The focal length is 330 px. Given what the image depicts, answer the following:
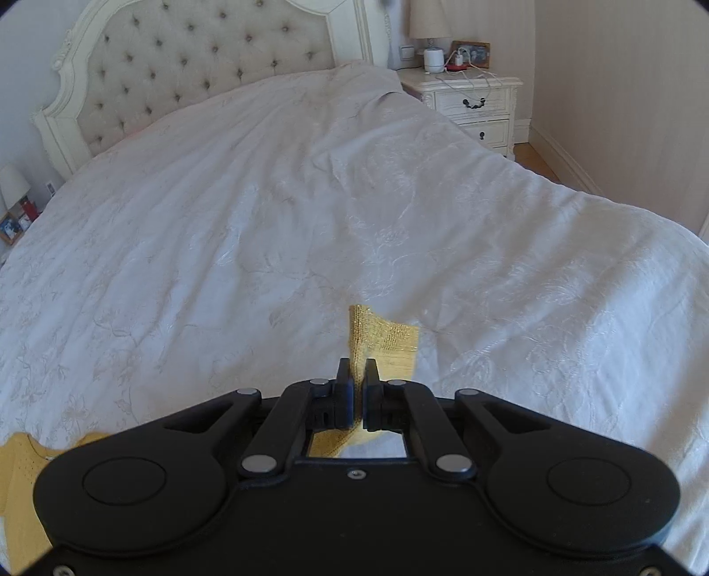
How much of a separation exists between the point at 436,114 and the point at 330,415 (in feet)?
2.436

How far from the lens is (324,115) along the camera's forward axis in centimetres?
76.8

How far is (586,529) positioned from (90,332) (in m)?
0.635

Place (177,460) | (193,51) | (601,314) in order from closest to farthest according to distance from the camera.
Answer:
(177,460), (601,314), (193,51)

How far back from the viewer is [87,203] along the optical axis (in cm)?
80.2

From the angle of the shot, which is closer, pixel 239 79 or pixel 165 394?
pixel 165 394

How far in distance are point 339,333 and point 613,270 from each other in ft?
0.869

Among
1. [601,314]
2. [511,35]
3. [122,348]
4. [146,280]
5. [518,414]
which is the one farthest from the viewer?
[511,35]

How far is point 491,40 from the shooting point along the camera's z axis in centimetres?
126.1

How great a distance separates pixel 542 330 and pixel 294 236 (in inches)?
14.32

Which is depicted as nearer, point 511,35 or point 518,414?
point 518,414

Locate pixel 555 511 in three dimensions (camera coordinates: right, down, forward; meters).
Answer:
(0.033, 0.036, 0.039)

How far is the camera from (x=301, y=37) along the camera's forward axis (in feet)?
3.662

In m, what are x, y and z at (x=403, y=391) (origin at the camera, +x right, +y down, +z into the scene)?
(0.013, 0.029, 0.097)

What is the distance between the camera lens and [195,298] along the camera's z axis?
1.416 ft

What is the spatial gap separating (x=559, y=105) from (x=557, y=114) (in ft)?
0.223

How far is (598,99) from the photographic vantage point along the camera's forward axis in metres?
1.032

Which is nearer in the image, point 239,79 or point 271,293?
point 271,293

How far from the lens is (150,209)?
66.2cm

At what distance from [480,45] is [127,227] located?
5.554 ft

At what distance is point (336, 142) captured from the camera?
2.135 ft

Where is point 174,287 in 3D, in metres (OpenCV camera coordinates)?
(-0.288, -0.014, 0.458)

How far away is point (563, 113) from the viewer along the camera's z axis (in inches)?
52.43
